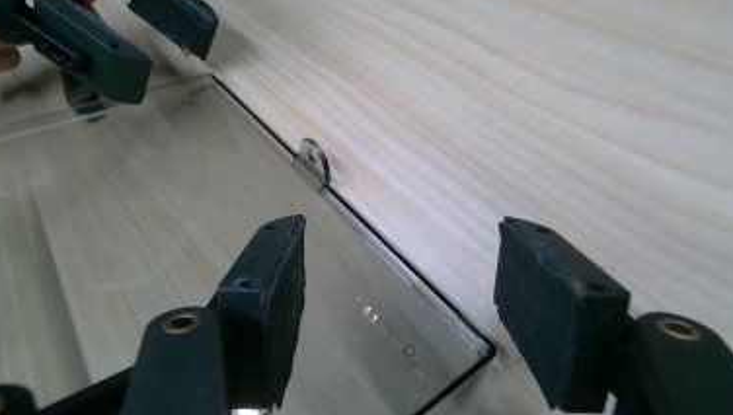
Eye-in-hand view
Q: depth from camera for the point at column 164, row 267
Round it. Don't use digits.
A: Fifteen centimetres.
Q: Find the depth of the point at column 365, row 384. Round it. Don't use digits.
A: Eleven centimetres.
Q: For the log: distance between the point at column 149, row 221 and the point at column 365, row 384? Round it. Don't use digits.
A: Eleven centimetres.
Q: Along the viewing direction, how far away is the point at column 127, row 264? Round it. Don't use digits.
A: Fifteen centimetres.
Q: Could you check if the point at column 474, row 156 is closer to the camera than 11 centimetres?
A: Nope.
